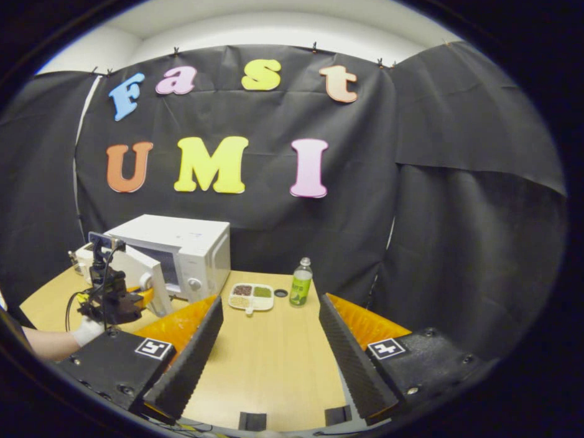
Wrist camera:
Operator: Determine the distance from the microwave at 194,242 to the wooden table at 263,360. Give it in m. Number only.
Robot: 0.442
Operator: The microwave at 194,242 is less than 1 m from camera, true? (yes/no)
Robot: yes
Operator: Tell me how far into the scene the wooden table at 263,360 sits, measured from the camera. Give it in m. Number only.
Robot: 0.389
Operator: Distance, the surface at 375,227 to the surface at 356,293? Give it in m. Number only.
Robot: 0.442
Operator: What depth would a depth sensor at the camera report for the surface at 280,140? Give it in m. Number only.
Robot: 0.848
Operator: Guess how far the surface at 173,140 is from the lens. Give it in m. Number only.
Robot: 0.781
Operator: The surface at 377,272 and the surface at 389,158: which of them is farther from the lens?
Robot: surface at 377,272
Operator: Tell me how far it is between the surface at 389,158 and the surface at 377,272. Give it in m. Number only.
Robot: 0.658
